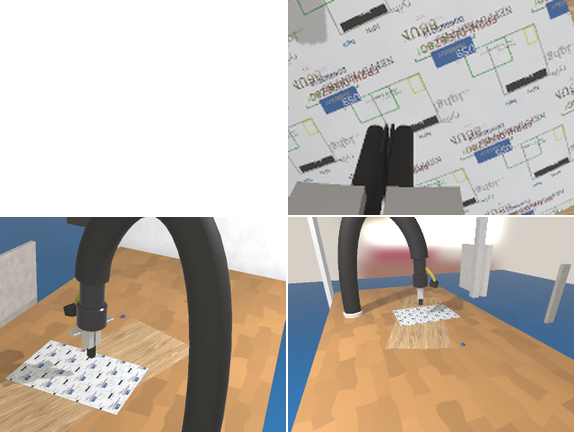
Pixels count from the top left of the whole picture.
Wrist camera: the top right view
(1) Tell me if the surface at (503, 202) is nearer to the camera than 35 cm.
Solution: yes
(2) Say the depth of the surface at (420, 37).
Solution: Seen from the camera, the surface at (420, 37) lies at a depth of 14.6 cm.
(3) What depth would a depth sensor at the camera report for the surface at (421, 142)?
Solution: The picture puts the surface at (421, 142) at a depth of 17.0 cm.
